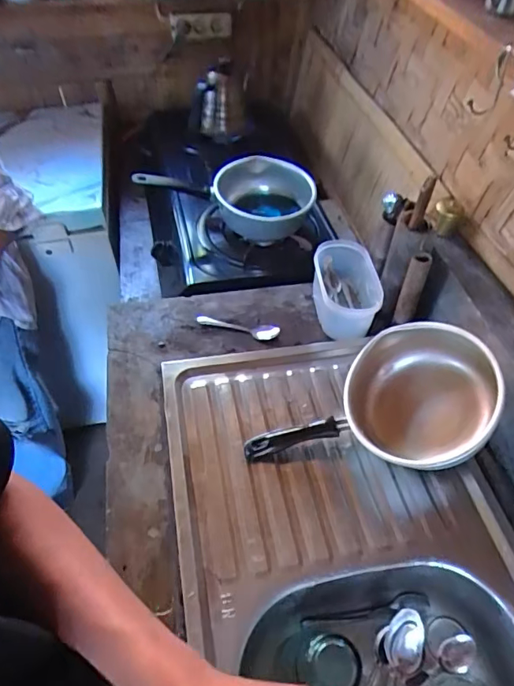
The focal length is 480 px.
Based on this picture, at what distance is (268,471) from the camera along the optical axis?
2.110 feet

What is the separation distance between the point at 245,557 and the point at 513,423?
0.378m

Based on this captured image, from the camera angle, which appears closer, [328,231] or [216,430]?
[216,430]

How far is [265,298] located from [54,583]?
0.591m

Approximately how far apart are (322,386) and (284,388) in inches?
2.31

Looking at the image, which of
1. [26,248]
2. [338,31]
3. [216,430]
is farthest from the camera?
[338,31]

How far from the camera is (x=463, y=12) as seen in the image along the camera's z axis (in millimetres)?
504

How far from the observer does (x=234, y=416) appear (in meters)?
0.694

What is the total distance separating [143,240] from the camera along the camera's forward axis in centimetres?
116.5

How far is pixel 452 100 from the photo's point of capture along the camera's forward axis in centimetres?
82.3

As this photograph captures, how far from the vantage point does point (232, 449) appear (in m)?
0.654

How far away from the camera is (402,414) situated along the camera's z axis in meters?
0.696

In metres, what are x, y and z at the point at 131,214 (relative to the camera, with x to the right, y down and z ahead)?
(-0.316, -0.324, 1.201)

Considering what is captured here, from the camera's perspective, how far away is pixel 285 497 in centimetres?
61.5

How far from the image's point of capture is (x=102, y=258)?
3.715 feet

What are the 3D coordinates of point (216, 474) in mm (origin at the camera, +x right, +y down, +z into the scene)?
(-54, 173, 629)

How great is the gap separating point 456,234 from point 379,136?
39.5 centimetres

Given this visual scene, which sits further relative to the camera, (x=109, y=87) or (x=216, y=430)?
(x=109, y=87)

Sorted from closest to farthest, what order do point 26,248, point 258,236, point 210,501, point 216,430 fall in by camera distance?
point 210,501, point 216,430, point 258,236, point 26,248

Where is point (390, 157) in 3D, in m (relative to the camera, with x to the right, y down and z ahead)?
(0.275, -0.383, 0.984)

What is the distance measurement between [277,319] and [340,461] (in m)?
0.258

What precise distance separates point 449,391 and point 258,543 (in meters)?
0.322

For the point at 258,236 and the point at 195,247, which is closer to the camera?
the point at 258,236
